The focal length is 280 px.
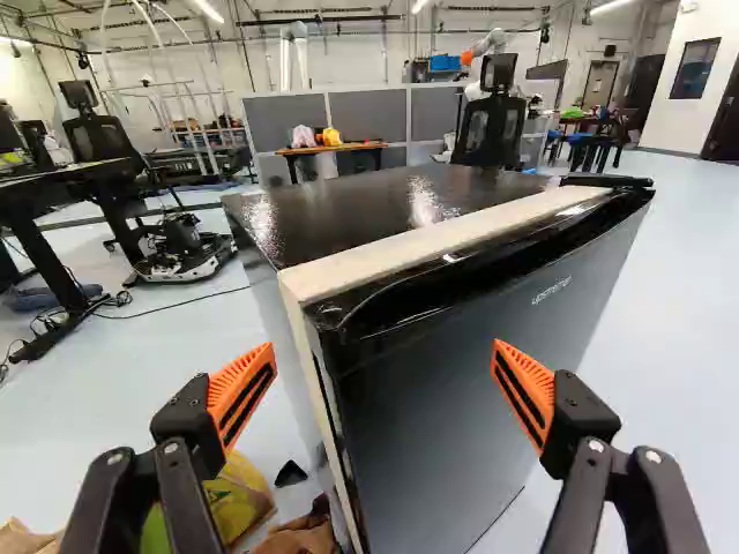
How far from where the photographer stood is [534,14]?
6583 mm

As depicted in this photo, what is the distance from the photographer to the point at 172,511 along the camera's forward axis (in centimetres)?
8.4

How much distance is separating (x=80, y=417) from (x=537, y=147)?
4.44 metres

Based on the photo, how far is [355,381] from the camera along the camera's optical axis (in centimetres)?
17.1

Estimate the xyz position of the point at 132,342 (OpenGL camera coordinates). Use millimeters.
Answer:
(-1257, -277, -1375)

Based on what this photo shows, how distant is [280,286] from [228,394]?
88mm

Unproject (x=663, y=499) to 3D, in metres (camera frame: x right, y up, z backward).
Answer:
(0.090, -0.068, -0.084)

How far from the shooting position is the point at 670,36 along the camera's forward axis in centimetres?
568.4

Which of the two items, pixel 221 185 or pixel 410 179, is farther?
pixel 221 185

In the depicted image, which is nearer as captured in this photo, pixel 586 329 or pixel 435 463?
pixel 435 463

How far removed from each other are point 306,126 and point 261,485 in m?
2.91

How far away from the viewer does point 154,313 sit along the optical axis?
1.59m

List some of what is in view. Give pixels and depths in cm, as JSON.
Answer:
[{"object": "closed fridge", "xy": [336, 212], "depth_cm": 31.2}]

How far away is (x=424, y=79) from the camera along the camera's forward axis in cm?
290.6

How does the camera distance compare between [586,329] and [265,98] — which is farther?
[265,98]

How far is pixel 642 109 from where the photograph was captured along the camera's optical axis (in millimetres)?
6368

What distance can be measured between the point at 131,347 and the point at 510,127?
2423 mm

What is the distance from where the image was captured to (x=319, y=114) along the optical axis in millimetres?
2650
